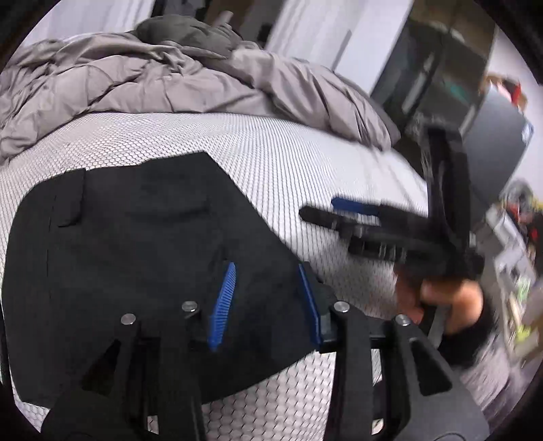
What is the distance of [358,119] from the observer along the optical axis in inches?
24.35

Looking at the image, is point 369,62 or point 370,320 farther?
point 369,62

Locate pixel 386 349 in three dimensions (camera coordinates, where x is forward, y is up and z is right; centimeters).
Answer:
(5.8, -5.0, 4.6)

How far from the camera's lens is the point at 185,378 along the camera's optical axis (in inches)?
1.82

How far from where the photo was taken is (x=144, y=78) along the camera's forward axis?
404mm

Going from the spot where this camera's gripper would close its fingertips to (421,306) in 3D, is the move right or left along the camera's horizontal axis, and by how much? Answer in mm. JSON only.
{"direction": "right", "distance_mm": 130}

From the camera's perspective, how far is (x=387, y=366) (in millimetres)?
50

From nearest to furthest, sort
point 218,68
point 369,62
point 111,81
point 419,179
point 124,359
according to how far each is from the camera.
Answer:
1. point 124,359
2. point 111,81
3. point 218,68
4. point 419,179
5. point 369,62

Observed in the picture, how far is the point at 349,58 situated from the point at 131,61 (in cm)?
209.5

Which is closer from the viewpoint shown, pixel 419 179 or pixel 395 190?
pixel 395 190

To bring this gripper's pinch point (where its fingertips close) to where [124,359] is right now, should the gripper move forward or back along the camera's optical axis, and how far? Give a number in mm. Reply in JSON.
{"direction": "back", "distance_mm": 82}

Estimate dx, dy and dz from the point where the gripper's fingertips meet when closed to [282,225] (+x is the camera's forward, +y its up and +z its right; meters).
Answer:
(0.140, 0.024, 0.023)

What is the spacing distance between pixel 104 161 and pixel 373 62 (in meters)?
2.31

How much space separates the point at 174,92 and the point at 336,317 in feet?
1.94

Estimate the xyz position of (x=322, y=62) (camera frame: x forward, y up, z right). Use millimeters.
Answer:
(1787, 1690, 632)

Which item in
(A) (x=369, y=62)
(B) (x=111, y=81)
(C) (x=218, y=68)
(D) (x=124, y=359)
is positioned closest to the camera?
(D) (x=124, y=359)

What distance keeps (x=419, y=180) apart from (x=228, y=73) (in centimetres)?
82.4

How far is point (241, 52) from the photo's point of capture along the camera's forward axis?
0.49 metres

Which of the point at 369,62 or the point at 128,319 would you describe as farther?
the point at 369,62

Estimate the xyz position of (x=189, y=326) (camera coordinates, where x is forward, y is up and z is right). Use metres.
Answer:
(0.070, -0.042, -0.029)

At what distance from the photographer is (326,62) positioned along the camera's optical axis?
176.7 centimetres

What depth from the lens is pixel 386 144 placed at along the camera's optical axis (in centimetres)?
70.2

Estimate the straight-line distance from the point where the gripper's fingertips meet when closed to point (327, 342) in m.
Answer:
0.07

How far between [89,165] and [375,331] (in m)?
0.40

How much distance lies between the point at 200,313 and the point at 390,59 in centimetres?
236.0

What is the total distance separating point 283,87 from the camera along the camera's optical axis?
0.55 metres

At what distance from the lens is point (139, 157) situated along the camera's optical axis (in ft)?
0.98
